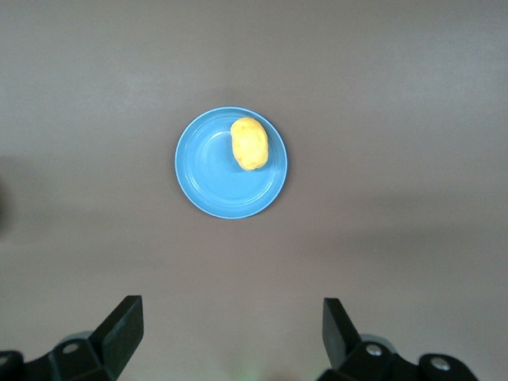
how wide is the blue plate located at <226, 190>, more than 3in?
Yes.
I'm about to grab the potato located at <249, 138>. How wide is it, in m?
0.060m.
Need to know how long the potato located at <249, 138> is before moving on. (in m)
0.088m.
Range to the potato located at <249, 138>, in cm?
50.6cm.
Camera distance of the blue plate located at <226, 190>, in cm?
57.3cm.
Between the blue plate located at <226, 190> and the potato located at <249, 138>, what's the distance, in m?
0.118m.
